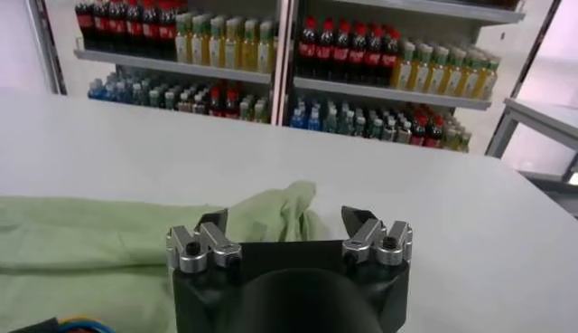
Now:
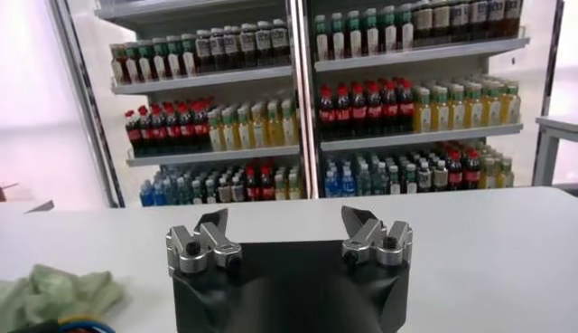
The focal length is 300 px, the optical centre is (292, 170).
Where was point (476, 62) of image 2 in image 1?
[468, 29]
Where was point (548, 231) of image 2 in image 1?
[484, 197]
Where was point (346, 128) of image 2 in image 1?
[323, 68]
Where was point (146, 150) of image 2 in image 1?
[99, 43]
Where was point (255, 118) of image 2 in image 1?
[229, 35]
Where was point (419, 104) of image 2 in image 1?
[401, 59]
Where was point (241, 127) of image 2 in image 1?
[212, 40]
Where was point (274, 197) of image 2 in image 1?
hidden
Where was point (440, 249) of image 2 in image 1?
[382, 195]
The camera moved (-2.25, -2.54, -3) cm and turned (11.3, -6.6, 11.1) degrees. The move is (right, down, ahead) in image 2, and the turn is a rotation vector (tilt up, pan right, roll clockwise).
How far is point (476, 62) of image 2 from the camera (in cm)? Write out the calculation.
Same point in image 1: (468, 29)
Lens distortion: small
Without the rotation = (468, 29) rotated by (-11.3, 6.6, -11.1) degrees = (475, 55)
Disparity in y = 55 - 62 = -7 px, too small to triangulate
Estimated depth ≈ 157.6 cm
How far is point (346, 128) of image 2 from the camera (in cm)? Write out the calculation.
Same point in image 1: (323, 68)
Lens distortion: small
Without the rotation = (323, 68) rotated by (-11.3, 6.6, -11.1) degrees = (342, 122)
Disparity in y = 122 - 128 = -6 px, too small to triangulate
Estimated depth ≈ 142.2 cm
